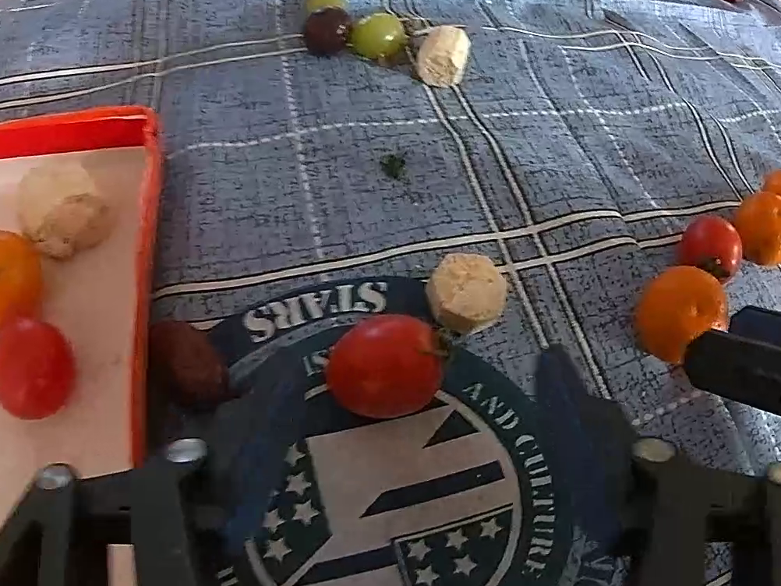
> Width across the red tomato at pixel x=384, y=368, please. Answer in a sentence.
Edge to edge, the red tomato at pixel x=384, y=368 spans 3.3 centimetres.
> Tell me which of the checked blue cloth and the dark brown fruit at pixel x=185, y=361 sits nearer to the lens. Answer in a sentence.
Out of the checked blue cloth and the dark brown fruit at pixel x=185, y=361, closest to the camera is the dark brown fruit.
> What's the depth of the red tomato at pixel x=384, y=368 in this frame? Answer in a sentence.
In this image, the depth of the red tomato at pixel x=384, y=368 is roughly 12.6 centimetres.
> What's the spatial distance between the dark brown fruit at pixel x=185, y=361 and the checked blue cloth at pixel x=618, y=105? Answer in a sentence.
A string stretched from the dark brown fruit at pixel x=185, y=361 to the checked blue cloth at pixel x=618, y=105 would measure 24.8 centimetres.
